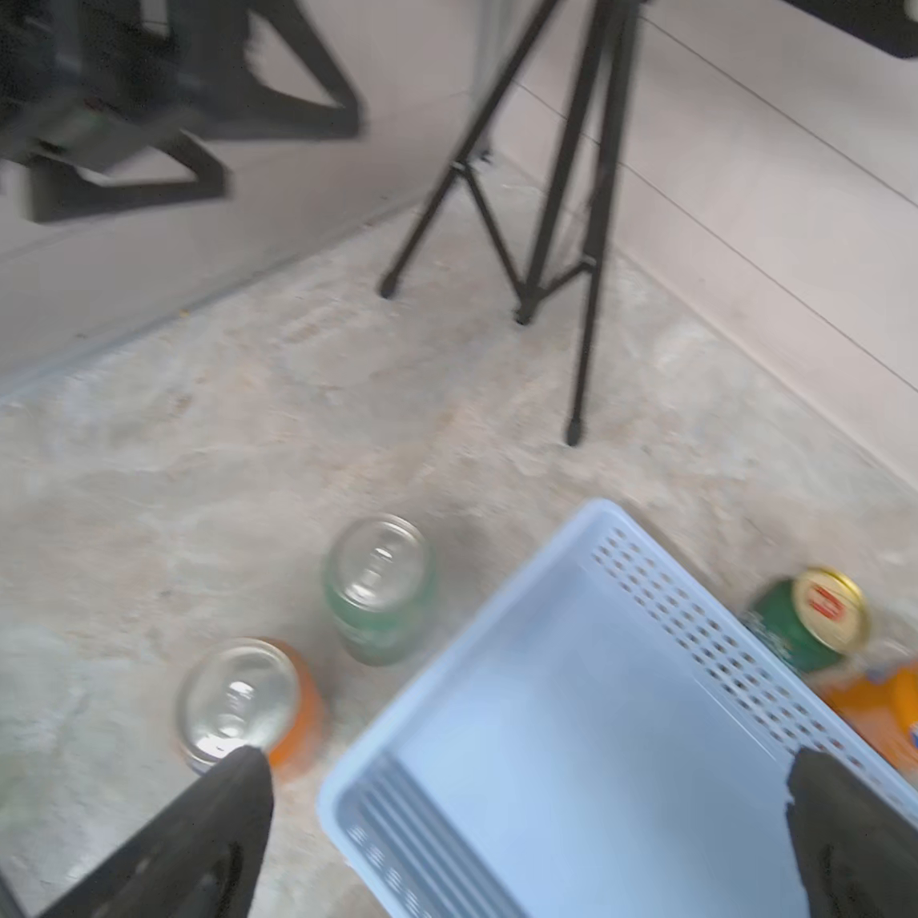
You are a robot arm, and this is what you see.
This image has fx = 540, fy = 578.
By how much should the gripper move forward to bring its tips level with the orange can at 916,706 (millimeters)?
177mm

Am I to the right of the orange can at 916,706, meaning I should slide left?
No

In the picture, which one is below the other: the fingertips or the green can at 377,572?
The fingertips

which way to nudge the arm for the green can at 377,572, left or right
Left

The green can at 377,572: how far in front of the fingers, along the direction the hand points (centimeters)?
18.3cm

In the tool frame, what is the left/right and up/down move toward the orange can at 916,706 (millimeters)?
240mm right and 188mm down

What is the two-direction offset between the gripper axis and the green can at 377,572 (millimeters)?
87mm left and 99mm down

